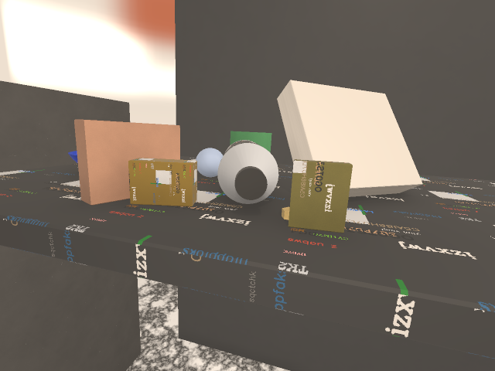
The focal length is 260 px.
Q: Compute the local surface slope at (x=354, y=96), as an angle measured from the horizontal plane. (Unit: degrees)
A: 57
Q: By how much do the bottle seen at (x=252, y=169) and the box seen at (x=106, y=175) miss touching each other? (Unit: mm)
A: 53
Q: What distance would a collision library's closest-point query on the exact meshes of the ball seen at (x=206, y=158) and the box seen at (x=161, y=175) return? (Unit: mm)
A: 131
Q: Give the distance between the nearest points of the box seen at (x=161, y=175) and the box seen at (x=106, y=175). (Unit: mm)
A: 4
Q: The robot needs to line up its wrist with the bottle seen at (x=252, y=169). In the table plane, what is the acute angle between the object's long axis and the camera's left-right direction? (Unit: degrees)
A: 87
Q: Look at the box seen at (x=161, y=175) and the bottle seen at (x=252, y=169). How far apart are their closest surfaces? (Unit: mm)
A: 24
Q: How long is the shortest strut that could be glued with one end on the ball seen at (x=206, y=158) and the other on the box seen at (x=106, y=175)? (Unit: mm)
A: 76
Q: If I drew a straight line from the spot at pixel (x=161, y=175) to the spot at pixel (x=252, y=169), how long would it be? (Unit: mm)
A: 100
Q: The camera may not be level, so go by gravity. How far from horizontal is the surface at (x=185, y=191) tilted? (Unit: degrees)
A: 90
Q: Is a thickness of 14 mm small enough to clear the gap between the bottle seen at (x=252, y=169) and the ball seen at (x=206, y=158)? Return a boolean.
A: true
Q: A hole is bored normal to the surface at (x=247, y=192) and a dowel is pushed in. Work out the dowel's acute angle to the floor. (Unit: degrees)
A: 0
